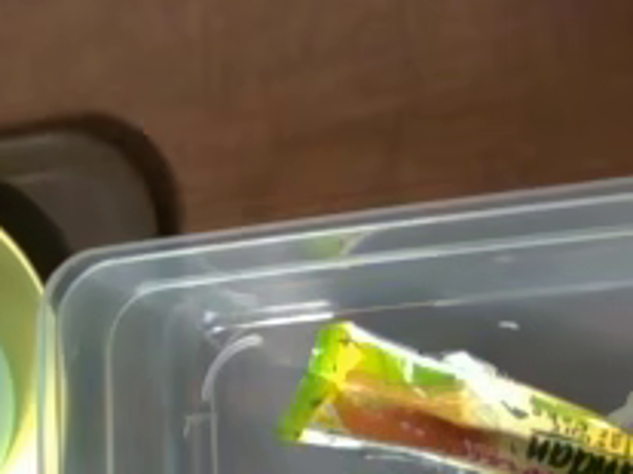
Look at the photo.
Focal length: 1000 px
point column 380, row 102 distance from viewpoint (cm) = 38.2
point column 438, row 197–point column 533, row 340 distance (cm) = 6.2
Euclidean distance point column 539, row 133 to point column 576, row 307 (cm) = 6.4
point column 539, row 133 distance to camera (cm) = 36.7
